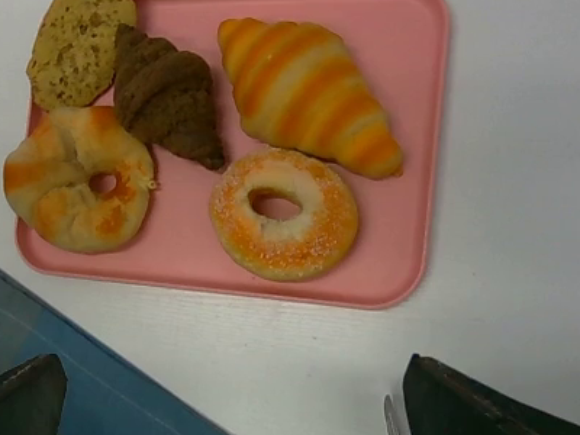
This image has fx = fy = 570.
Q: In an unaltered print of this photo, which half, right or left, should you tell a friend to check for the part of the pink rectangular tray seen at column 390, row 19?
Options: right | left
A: right
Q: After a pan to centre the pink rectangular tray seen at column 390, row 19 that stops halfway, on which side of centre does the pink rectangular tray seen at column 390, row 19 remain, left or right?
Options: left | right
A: right
